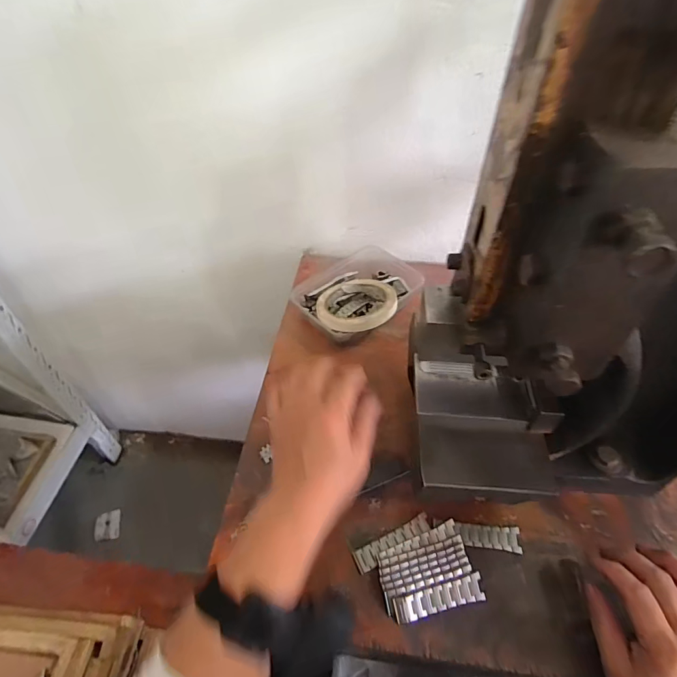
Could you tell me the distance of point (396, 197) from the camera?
60.8 cm

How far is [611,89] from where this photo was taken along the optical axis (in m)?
0.181

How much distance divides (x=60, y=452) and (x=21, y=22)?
34.40 inches

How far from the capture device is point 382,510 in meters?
0.412

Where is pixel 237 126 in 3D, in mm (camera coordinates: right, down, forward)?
(-134, -281, 560)

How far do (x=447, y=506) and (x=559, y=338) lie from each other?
0.243 meters

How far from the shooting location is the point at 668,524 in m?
0.403

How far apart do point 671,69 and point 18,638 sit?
520 millimetres

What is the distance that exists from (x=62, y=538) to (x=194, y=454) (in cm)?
35.7

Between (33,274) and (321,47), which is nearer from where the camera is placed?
(321,47)

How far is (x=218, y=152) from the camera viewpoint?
0.582m

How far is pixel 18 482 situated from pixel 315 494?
0.944m

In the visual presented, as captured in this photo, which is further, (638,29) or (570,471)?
(570,471)

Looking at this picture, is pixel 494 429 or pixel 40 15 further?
pixel 40 15

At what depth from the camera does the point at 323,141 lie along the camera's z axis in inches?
22.27

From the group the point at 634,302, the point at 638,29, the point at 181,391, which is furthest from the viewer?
the point at 181,391

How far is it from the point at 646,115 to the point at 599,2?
0.050m

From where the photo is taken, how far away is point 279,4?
0.459m

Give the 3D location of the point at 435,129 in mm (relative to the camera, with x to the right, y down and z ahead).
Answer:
(121, -262, 527)

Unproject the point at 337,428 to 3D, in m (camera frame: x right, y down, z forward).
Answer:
(-0.001, 0.067, 0.315)

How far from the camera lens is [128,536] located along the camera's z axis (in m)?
1.113

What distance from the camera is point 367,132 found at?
55.0 cm

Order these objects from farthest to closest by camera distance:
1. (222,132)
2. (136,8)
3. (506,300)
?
(222,132) → (136,8) → (506,300)
